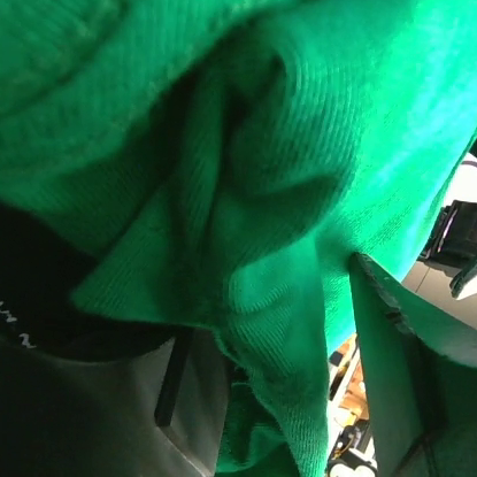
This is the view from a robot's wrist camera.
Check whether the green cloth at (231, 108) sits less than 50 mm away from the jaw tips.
no

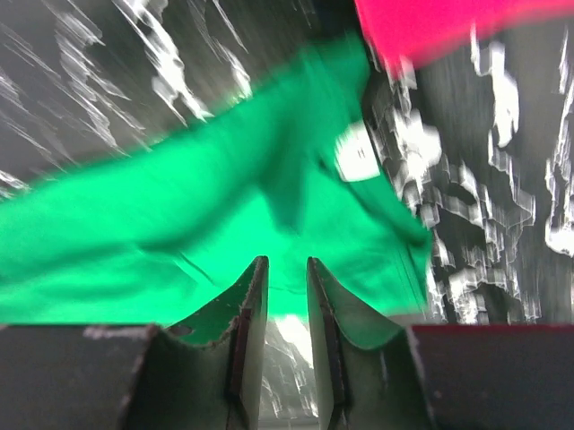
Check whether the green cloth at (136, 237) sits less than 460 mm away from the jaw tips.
yes

